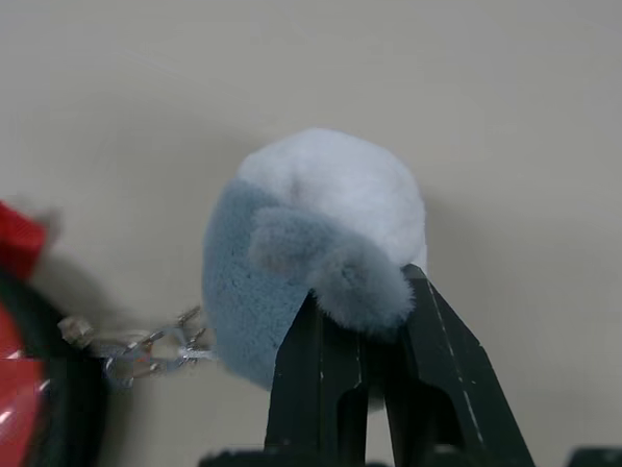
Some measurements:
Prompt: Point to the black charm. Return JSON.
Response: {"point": null}

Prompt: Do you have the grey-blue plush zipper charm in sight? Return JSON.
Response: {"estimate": true}

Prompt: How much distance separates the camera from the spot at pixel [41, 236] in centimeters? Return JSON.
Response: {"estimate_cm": 16.6}

